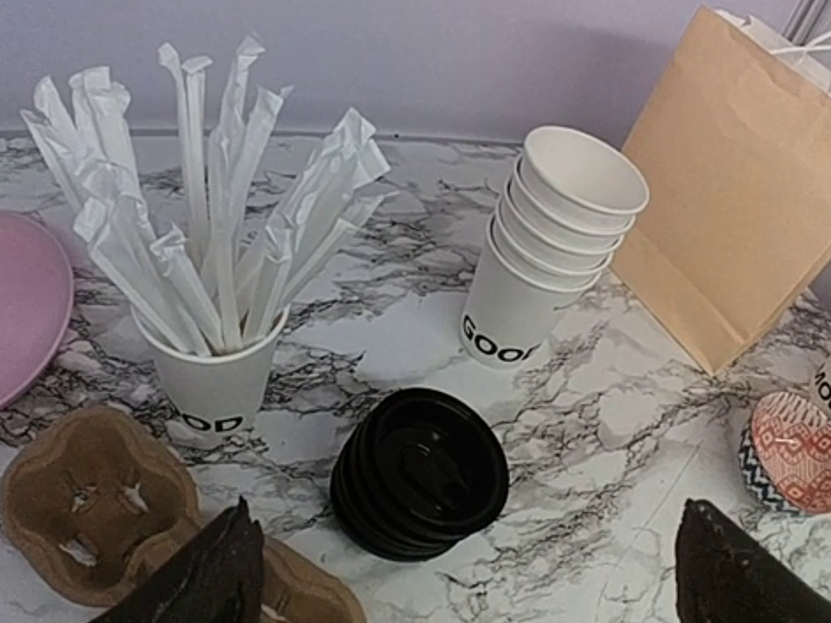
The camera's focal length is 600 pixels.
<question>From the wrist camera's view, on which side of the gripper, right or left, could another object sit while sharing the cup's side?</question>
<answer>left</answer>
<question>For the cup to stay on its side of the gripper but get farther away, must it move right or left in the camera's view?</question>
<answer>left</answer>
